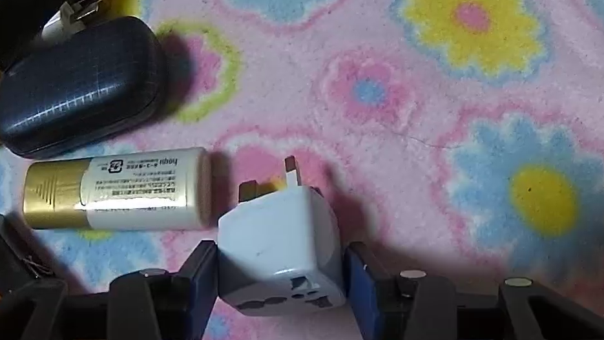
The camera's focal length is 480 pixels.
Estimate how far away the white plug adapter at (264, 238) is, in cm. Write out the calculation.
Actual span ≈ 3.4 cm
Opposite edges: (217, 243), (337, 231)
Span in the image = √((337 - 217)² + (243 - 231)²) = 121 px
Depth = focal length × actual span / span in the image = 480 × 3.4 / 121 = 13.5 cm
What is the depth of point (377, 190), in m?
0.175
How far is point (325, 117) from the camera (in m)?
0.189
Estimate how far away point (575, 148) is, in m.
0.165
